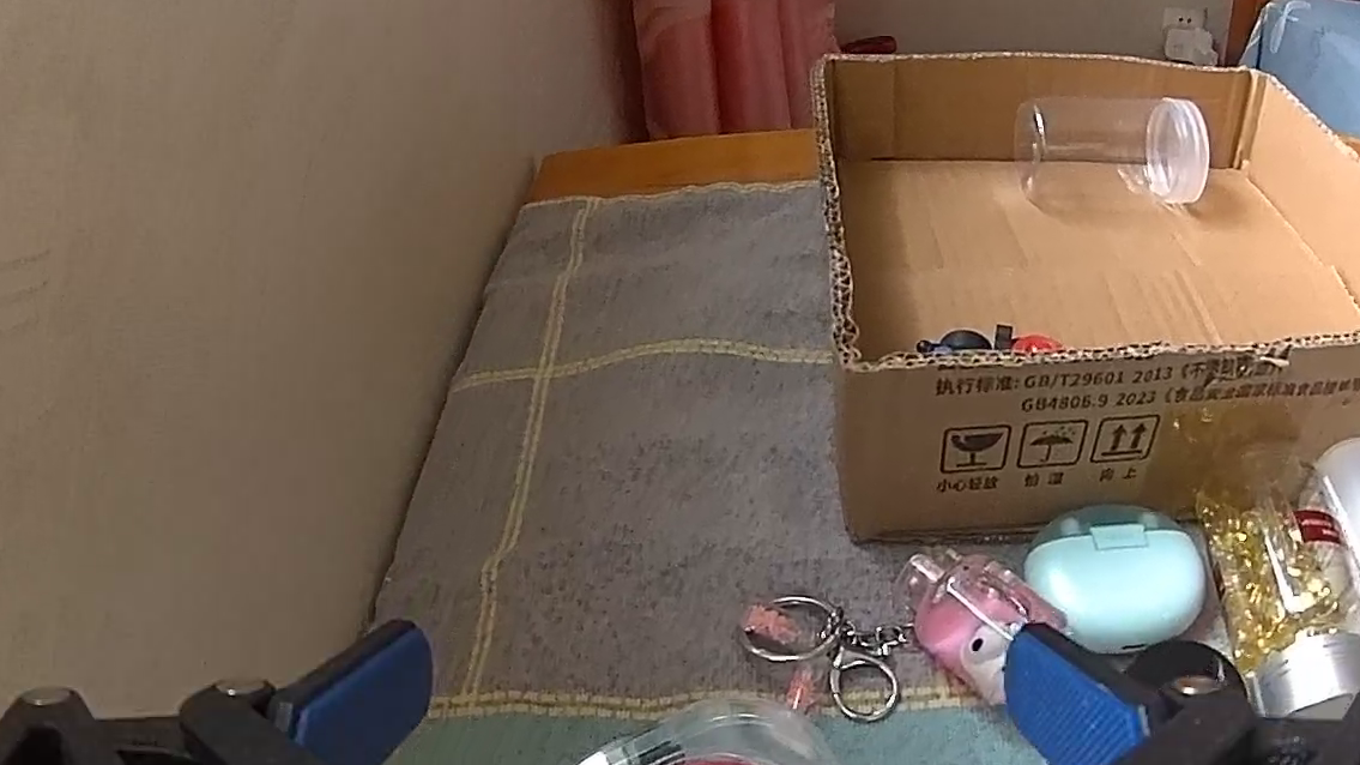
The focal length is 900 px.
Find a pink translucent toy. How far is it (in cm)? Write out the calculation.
Position in the image: (971, 607)
Opposite edges: (934, 660), (1006, 569)
Apparent size = sqrt((1006 - 934)**2 + (660 - 569)**2) = 116 px
Real size ~ 3.3 cm
Depth = focal length * real size / apparent size = 900 * 3.3 / 116 = 25.6 cm
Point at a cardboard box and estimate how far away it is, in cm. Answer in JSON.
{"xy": [1291, 309], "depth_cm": 32.6}
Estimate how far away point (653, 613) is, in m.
0.28
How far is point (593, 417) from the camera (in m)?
0.34
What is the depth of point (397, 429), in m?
0.33
